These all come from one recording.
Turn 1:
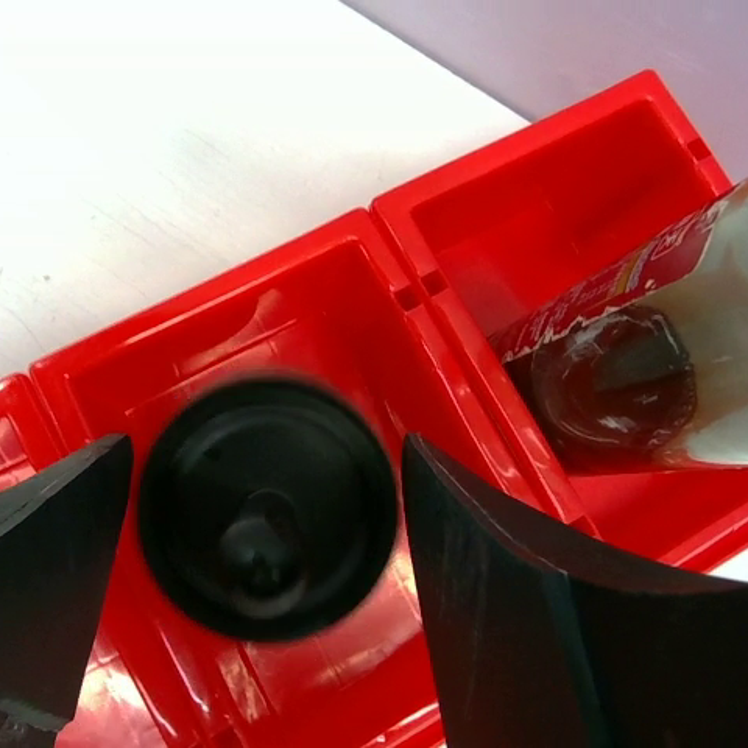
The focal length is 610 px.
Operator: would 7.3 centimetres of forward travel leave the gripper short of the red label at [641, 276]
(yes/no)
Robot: No
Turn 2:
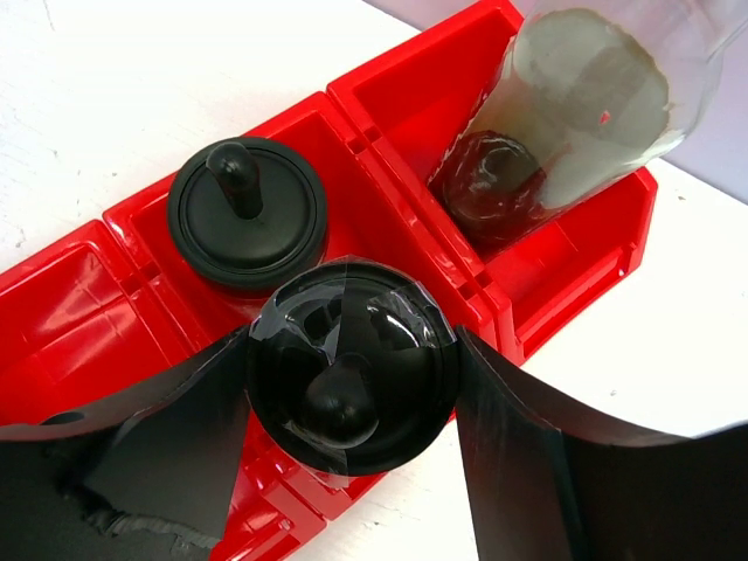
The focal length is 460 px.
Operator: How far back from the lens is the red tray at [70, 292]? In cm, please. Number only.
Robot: 21.9
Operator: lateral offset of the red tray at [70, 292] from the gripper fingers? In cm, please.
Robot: left: 14.1
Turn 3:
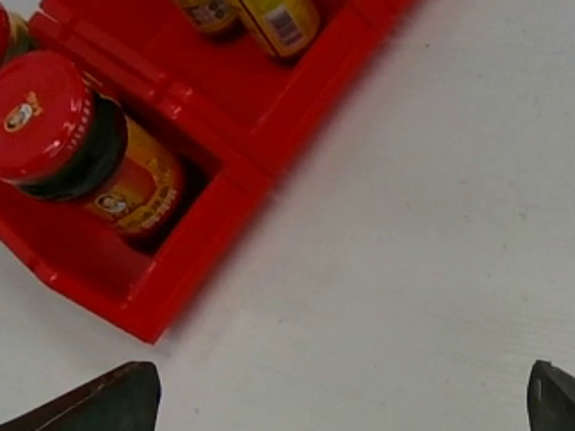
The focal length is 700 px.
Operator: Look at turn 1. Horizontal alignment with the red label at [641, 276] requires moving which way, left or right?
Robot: right
